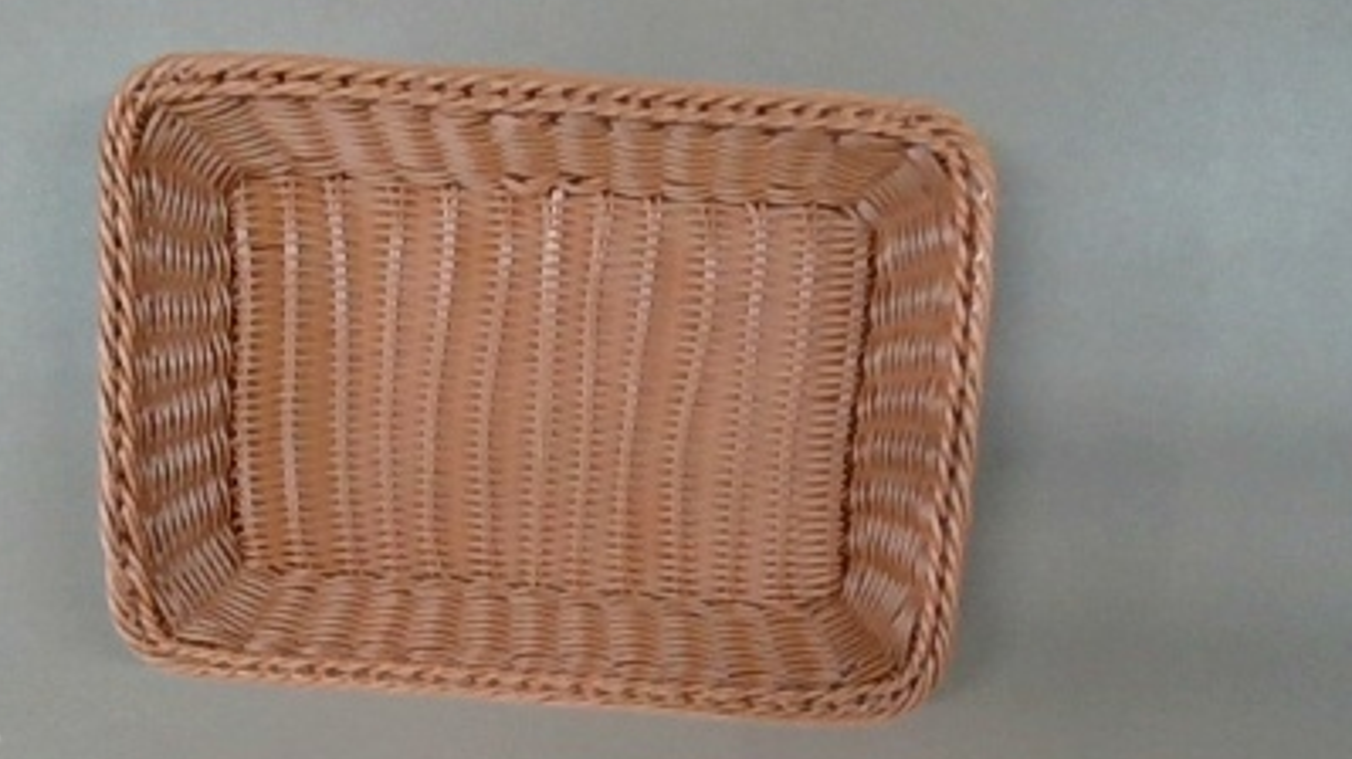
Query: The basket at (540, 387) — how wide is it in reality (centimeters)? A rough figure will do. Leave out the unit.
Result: 24
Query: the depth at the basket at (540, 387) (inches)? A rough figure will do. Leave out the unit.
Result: 23
